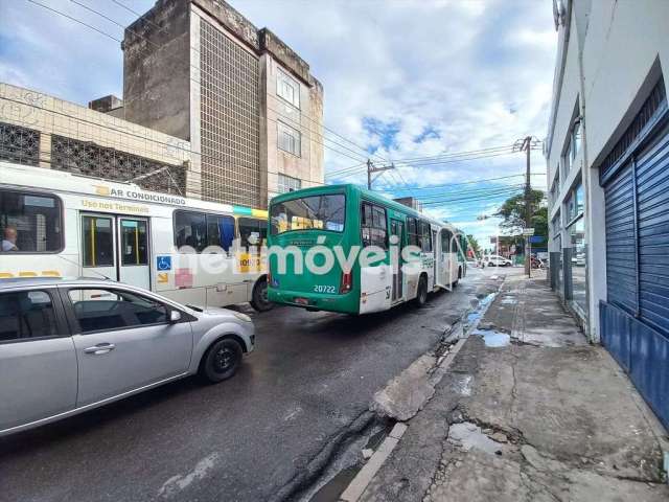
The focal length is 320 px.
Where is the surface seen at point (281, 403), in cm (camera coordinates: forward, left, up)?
(388, 63, -183)

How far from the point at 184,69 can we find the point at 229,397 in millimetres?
16460

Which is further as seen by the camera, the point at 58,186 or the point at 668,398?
the point at 58,186

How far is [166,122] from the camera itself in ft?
51.8

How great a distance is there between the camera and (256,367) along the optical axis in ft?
16.3

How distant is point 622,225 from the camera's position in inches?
188

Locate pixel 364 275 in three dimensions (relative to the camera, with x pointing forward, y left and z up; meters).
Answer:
(6.52, -0.60, -0.50)

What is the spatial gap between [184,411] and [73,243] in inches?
165

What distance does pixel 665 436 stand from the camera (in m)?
2.98

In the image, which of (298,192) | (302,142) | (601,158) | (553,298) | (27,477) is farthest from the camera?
(302,142)

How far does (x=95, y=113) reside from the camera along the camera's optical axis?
11.9 metres

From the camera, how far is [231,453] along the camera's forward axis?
9.68ft

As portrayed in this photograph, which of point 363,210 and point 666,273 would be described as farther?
point 363,210

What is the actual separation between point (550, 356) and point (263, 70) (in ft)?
63.8

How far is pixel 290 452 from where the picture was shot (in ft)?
9.78

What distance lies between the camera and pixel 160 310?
12.7ft

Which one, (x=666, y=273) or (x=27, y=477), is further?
(x=666, y=273)

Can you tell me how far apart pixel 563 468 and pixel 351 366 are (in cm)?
293

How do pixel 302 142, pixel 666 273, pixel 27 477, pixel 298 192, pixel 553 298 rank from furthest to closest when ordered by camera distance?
pixel 302 142
pixel 553 298
pixel 298 192
pixel 666 273
pixel 27 477

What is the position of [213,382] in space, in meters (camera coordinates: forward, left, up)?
(4.35, 1.62, -1.77)

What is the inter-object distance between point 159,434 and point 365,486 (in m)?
2.13

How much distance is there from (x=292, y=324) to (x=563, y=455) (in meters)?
5.80

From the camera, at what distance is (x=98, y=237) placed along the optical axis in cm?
627
